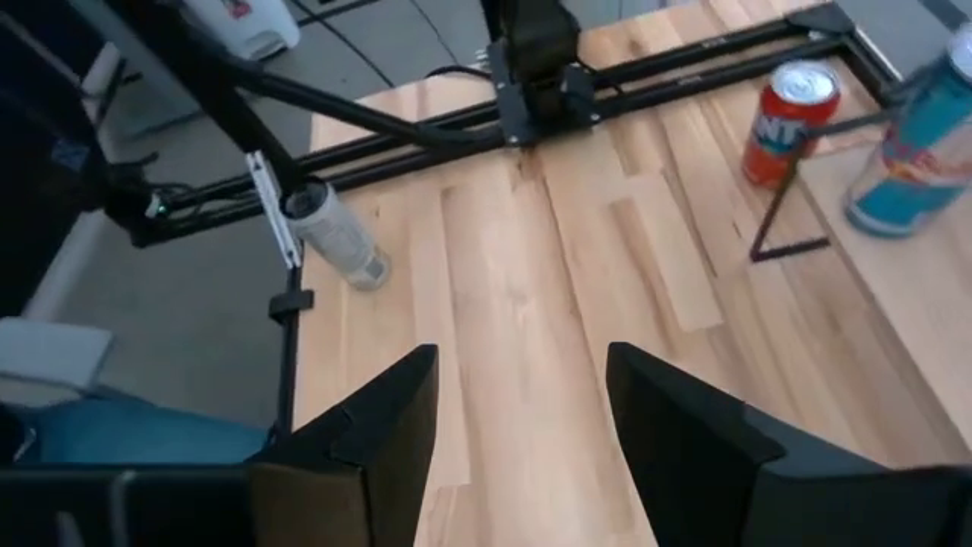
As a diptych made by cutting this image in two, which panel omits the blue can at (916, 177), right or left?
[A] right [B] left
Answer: B
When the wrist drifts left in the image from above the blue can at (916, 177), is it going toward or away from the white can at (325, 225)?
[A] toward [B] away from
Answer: A
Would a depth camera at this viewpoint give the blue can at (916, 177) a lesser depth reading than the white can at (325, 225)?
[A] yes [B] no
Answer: A
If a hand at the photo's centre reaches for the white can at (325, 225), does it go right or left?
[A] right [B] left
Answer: B
